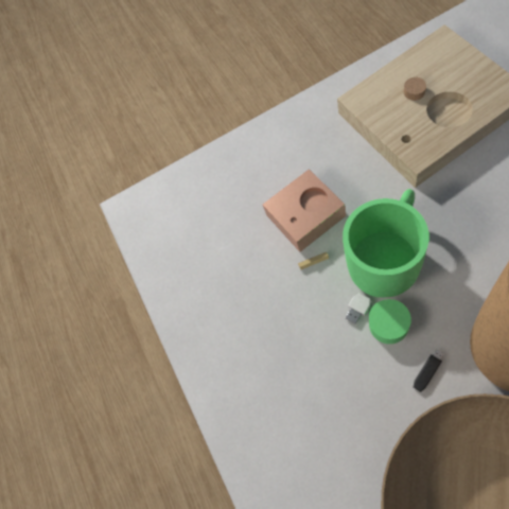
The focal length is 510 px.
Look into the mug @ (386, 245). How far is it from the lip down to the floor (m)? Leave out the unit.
0.061
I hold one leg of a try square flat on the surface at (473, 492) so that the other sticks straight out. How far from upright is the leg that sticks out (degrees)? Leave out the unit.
0
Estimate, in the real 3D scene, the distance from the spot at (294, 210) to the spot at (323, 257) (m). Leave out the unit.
0.059
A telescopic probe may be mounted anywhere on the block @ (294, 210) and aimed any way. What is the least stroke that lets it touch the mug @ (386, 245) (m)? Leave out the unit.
0.030
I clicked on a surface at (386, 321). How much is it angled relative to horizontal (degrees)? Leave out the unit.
0
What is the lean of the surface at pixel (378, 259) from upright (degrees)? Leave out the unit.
90
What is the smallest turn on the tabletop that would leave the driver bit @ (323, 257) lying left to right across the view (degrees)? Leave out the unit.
19
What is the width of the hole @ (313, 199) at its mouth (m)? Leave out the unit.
0.030
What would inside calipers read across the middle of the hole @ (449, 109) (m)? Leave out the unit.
0.049
